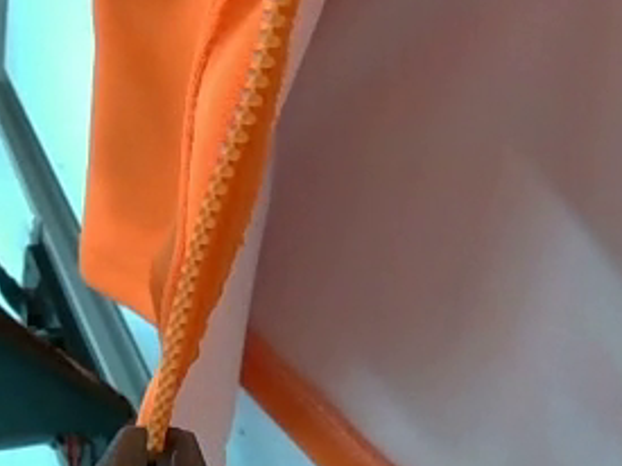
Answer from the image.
### Quick one: point (467, 449) or point (600, 57), which is farther out from the camera?
point (467, 449)

### Depth of point (582, 100) from the viewer?
0.18 m

### How far does point (487, 256) lie from the point of view of this shot?
0.21 m

### am i right that point (139, 206) is further from camera than point (489, 351)
Return a boolean.
true

### please estimate depth for point (351, 218)
0.25 m

